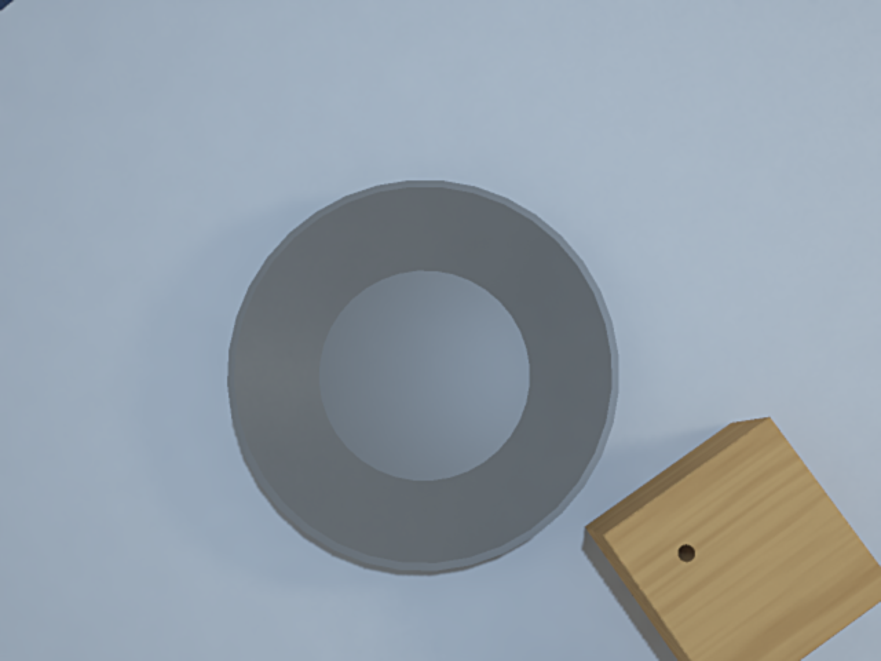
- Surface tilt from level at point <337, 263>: 32 deg
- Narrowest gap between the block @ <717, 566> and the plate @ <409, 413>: 0.5 inches
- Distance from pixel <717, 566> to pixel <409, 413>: 5.4 inches
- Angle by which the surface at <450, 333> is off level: 0 deg
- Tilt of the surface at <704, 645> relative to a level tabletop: 0 deg
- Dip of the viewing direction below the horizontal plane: 82 deg
